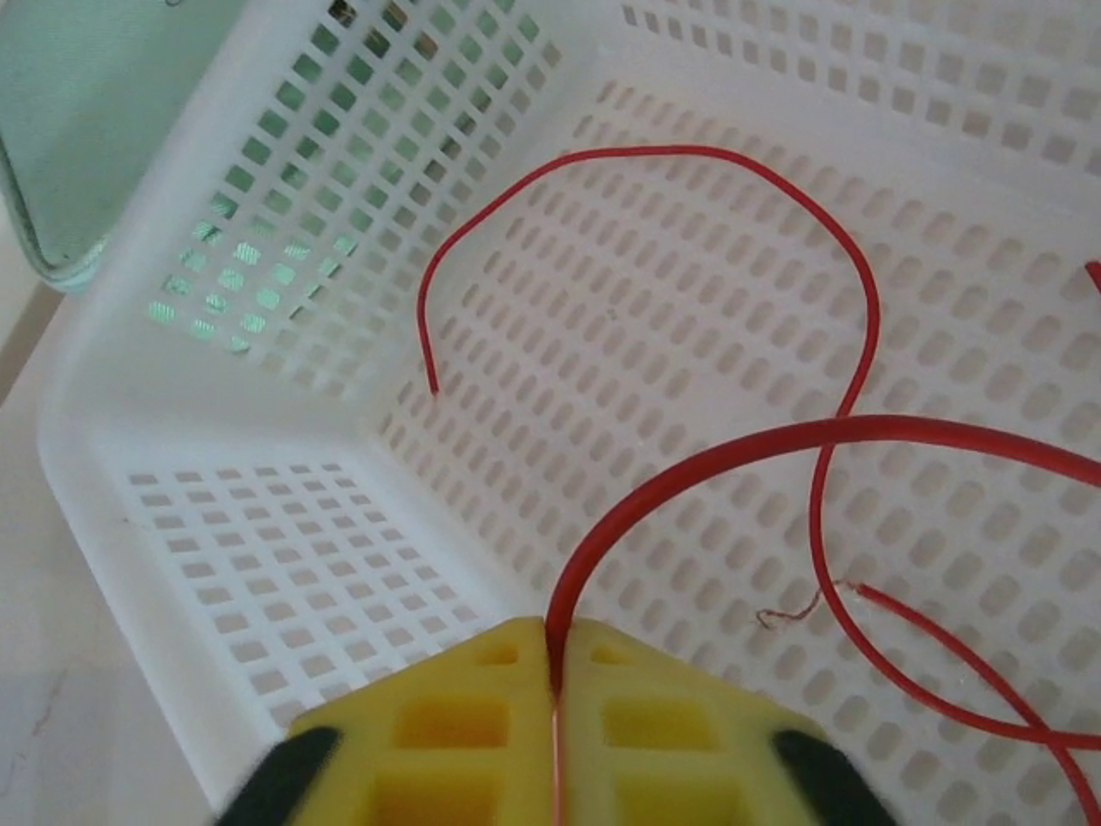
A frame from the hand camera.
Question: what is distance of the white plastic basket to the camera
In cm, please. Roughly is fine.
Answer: About 24 centimetres.

